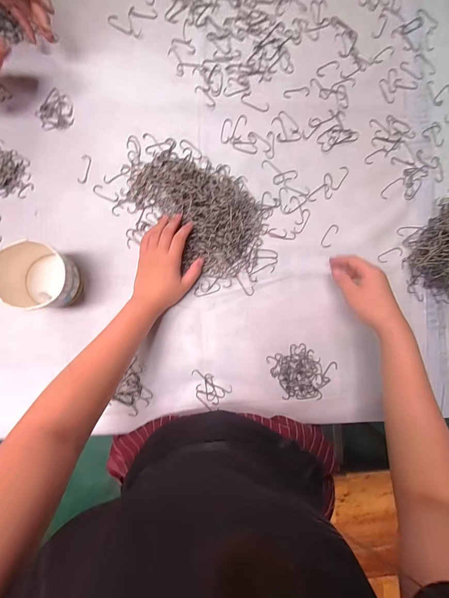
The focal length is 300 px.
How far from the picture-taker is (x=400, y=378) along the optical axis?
0.344 m

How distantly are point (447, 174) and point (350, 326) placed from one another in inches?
12.31

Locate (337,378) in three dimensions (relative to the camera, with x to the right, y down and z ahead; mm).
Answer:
(177, 124, 464)

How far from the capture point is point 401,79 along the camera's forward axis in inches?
19.74

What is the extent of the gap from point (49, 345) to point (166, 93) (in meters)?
0.438

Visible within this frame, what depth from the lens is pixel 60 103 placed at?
47.0cm

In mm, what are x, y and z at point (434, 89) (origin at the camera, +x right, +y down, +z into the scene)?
(353, -353, 501)

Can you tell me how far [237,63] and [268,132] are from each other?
0.425 ft

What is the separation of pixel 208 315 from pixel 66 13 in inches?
21.17

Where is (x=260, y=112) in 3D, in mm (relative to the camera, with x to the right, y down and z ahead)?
(60, -306, 487)

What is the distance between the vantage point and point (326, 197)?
482 mm

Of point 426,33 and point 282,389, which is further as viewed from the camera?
point 426,33

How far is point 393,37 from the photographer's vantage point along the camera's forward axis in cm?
50.5

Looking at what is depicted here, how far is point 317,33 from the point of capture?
50.1 cm

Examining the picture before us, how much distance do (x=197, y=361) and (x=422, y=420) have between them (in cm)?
29.0

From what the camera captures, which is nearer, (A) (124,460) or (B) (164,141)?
(A) (124,460)

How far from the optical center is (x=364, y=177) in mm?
488

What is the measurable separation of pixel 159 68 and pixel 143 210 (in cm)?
23.8

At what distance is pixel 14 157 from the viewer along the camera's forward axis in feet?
1.507

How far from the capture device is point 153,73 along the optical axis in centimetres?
48.3
